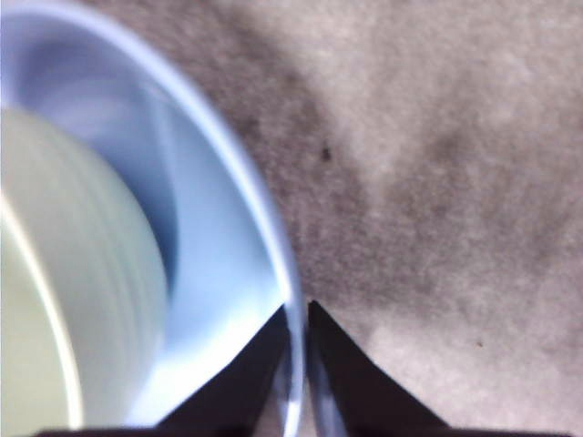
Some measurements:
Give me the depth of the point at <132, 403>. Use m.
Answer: 0.118 meters
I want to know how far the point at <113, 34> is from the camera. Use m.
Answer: 0.129 meters
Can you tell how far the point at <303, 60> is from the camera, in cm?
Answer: 10.9 centimeters
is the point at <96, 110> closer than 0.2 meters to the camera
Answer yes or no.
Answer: yes
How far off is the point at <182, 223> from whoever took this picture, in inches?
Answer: 5.4 inches
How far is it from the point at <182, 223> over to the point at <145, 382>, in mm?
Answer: 50 millimeters
